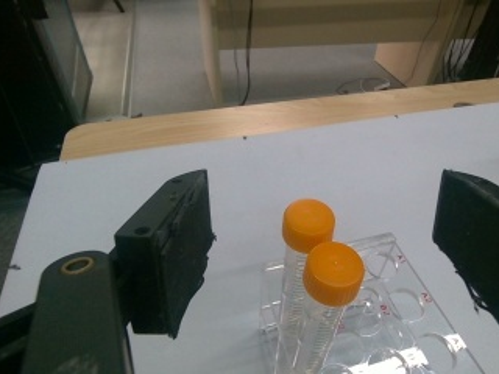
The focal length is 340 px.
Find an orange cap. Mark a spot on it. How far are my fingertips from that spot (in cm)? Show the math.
Where the fingertips would meet: at (318, 193), depth ≈ 11.2 cm
Orange cap: at (332, 276), depth ≈ 11.4 cm
Forward = object depth − fingertip depth = 11.4 − 11.2 = 0.2 cm
Right of the fingertips ≈ 0.5 cm
Down from the fingertips ≈ 2.8 cm
Straight-line distance = √(forward² + right² + down²) = √(0.2² + 0.5² + 2.8²) = 2.9 cm
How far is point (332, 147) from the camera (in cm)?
37.7
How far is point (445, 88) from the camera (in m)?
0.55
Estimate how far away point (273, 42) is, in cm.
147.4
